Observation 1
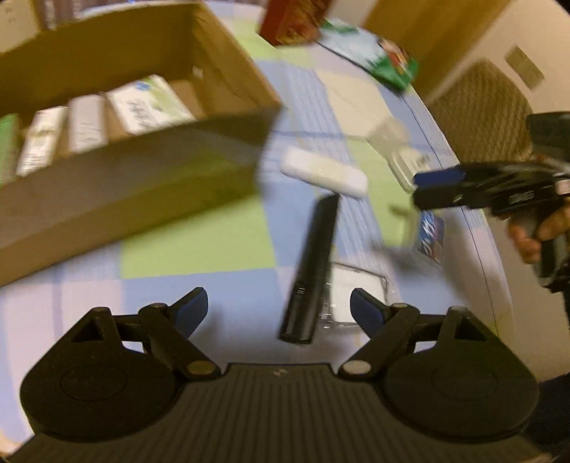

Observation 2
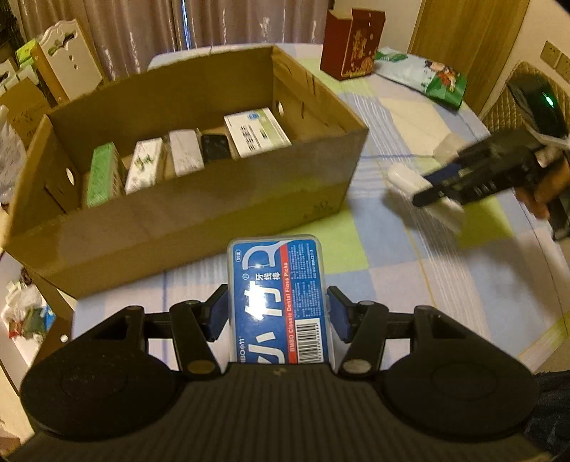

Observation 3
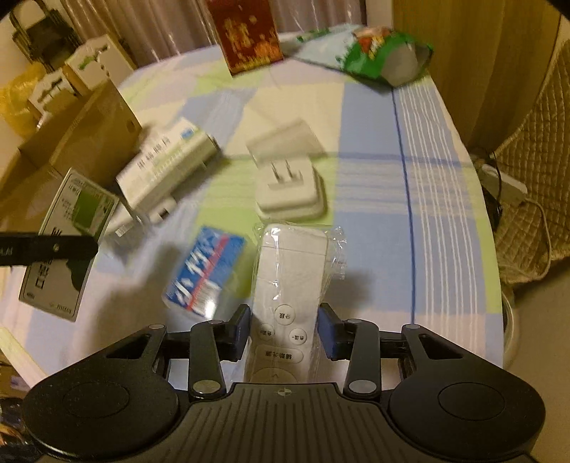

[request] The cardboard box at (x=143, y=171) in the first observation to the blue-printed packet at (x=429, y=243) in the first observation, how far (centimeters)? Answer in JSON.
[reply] {"result_cm": 31.2}
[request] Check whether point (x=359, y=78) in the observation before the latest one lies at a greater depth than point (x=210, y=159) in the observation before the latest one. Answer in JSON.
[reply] {"result": true}
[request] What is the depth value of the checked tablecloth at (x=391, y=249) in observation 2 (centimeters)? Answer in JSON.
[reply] {"result_cm": 29.0}
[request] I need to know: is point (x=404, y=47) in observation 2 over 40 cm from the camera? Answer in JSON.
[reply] {"result": true}
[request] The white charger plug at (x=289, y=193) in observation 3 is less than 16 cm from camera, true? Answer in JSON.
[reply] {"result": false}
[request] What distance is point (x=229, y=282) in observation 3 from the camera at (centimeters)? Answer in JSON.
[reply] {"result_cm": 20.7}
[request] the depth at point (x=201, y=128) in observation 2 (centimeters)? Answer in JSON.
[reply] {"result_cm": 37.3}
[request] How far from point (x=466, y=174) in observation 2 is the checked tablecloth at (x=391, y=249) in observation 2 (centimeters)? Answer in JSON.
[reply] {"result_cm": 12.4}
